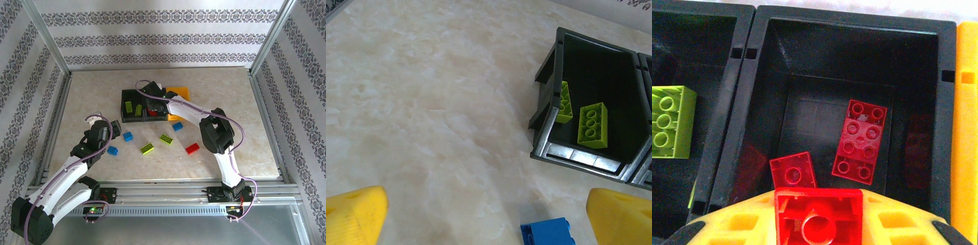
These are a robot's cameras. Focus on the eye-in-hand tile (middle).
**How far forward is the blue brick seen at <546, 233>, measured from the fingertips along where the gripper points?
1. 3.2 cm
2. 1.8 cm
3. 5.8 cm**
3

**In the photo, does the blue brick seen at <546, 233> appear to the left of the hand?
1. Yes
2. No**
2

